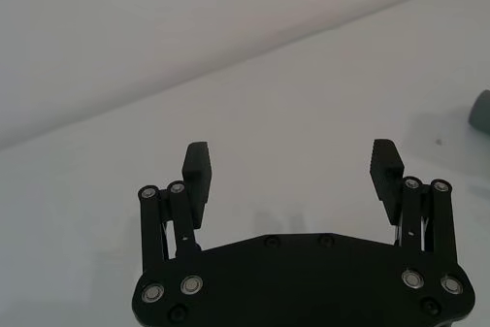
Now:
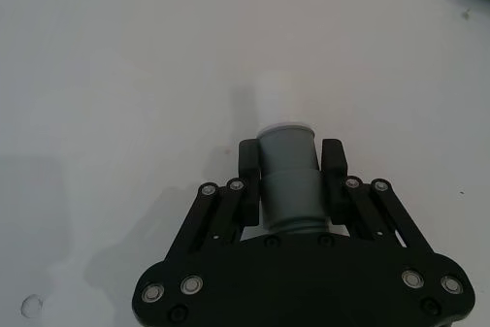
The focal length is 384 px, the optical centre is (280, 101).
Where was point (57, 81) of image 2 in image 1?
[117, 239]
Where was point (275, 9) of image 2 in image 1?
[282, 158]
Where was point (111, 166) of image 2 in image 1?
hidden
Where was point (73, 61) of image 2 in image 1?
[128, 221]
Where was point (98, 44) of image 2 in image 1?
hidden
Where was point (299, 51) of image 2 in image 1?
[303, 194]
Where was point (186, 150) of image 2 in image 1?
hidden
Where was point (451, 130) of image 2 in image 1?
hidden
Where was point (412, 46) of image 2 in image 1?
hidden
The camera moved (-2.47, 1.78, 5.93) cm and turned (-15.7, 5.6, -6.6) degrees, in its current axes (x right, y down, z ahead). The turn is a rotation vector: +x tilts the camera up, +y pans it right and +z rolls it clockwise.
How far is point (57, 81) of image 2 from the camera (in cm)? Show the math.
Same point in image 1: (117, 239)
Lens distortion: small
With the camera's turn undone = (117, 239) rotated by (15.7, -5.6, 6.6) degrees = (72, 111)
Shift in y = 111 − 81 = 30 px
Pixels from centre = 111 − 101 = 10 px
Depth = (focal length × move down − pixels from centre × move ahead) ÷ shift = (384 × 1.78 − 10 × 5.93) ÷ 30 = (683.52 − 59.3) ÷ 30 = 624.22 ÷ 30 = 20.8 cm
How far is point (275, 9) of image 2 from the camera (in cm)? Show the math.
Same point in image 1: (282, 158)
Lens distortion: small
With the camera's turn undone = (282, 158) rotated by (15.7, -5.6, 6.6) degrees = (244, 50)
Shift in y = 50 − 9 = 41 px
Pixels from centre = 50 − 101 = -51 px
Depth = (focal length × move down − pixels from centre × move ahead) ÷ shift = (384 × 1.78 − (-51) × 5.93) ÷ 41 = (683.52 − (-302.43)) ÷ 41 = 985.95 ÷ 41 = 24.0 cm
